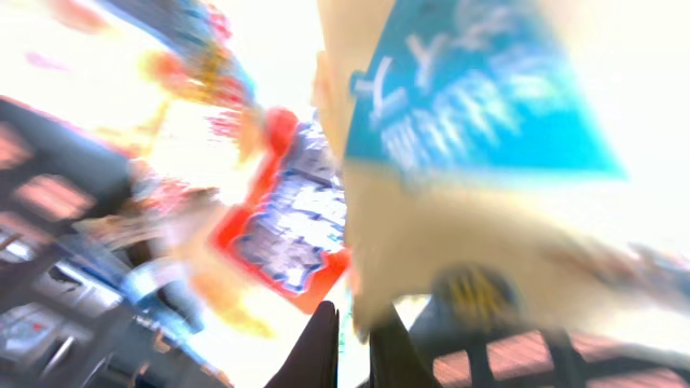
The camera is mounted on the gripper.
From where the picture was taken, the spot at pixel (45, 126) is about 5.5 in away.
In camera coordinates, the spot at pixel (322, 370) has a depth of 2.4 in.
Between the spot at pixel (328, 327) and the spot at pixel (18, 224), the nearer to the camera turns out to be the spot at pixel (328, 327).
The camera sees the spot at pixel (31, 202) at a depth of 5.4 in.
